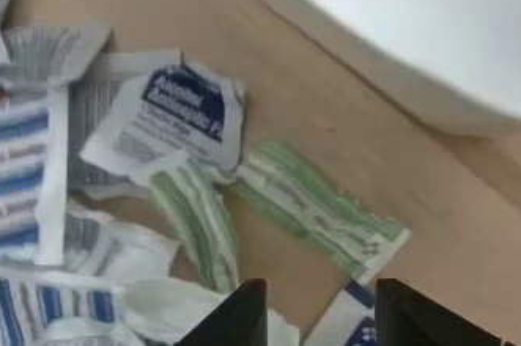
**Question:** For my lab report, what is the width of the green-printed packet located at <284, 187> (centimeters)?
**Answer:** 1.9 cm

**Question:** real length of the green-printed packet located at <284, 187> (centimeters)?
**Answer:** 5.2 cm

